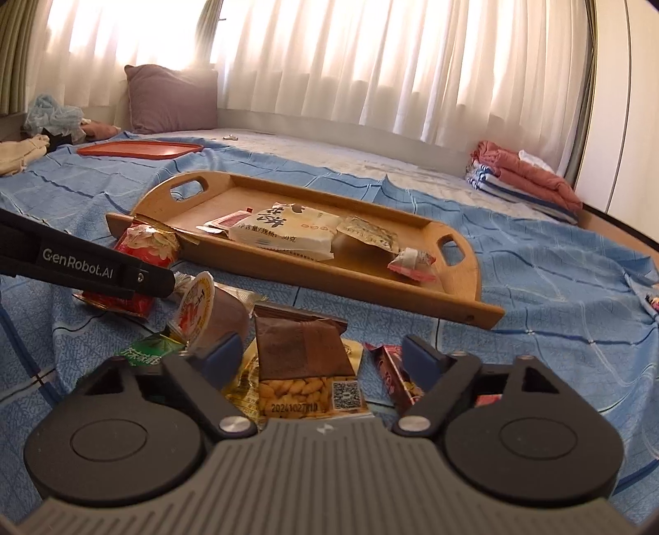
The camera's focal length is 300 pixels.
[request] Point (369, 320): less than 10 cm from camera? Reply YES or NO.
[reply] NO.
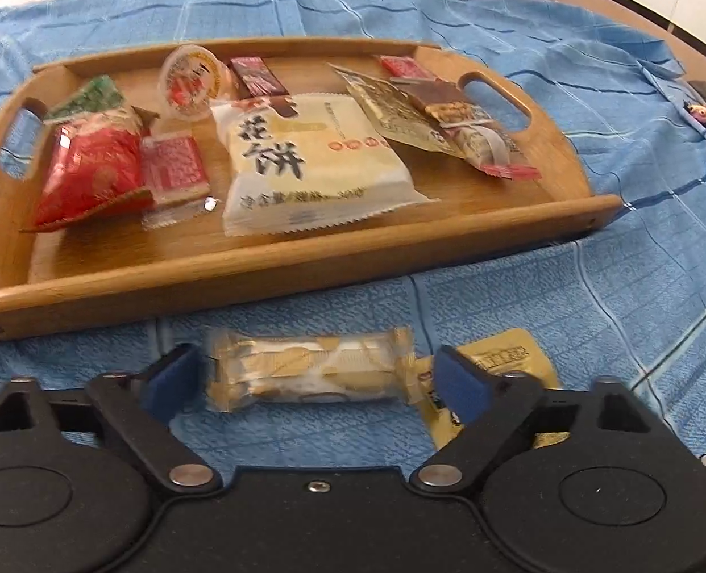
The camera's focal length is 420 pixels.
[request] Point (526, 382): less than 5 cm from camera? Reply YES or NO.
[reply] NO.
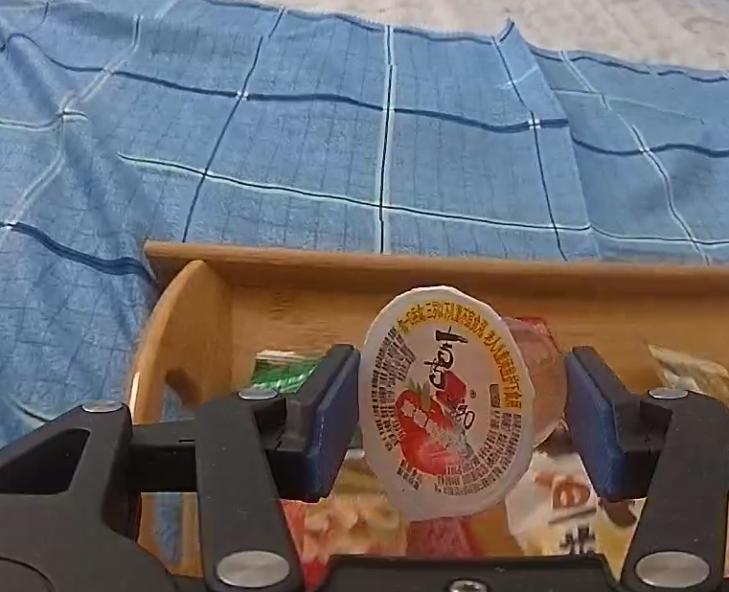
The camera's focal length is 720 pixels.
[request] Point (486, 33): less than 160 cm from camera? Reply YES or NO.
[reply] YES.
